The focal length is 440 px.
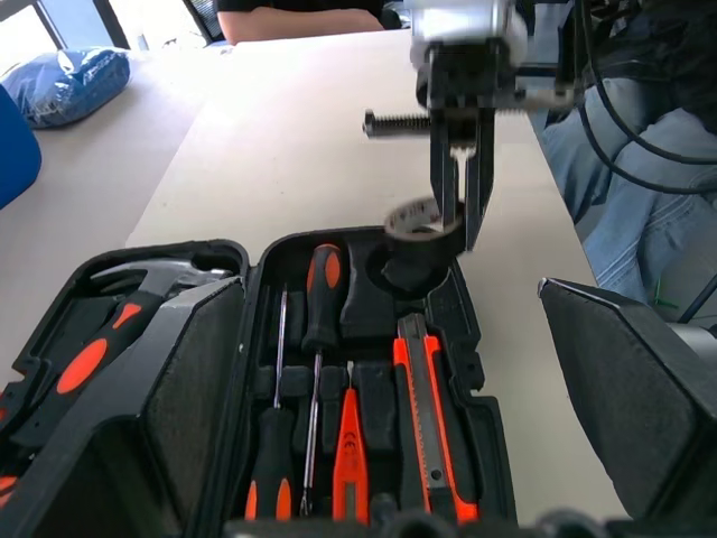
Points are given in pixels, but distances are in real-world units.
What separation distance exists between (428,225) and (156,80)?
0.551 metres

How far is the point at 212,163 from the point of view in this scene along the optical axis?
18.56 inches

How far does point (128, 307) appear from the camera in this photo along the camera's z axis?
0.302 meters

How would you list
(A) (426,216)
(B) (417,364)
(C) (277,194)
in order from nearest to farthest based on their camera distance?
(B) (417,364)
(A) (426,216)
(C) (277,194)

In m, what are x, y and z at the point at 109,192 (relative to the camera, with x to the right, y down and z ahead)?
(-0.259, -0.084, 0.458)

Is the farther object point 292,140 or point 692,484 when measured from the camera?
point 292,140

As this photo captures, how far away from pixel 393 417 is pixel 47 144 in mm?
564

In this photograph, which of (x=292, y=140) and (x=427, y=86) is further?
(x=292, y=140)

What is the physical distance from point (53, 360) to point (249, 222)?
181mm

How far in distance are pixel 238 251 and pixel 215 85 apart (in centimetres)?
38.6

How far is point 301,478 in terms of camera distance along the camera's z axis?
227 mm

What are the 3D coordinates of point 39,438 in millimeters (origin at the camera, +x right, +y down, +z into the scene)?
(-178, 93, 245)

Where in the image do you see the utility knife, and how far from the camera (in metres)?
(428, 411), 0.232 metres

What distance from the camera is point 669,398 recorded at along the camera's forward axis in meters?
0.062

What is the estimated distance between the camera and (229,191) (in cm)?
43.2

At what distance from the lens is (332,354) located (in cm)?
27.5

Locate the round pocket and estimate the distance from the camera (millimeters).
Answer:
[404, 269], 313 millimeters

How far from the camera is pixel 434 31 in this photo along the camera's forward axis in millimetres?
201

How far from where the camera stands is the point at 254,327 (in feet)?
0.917
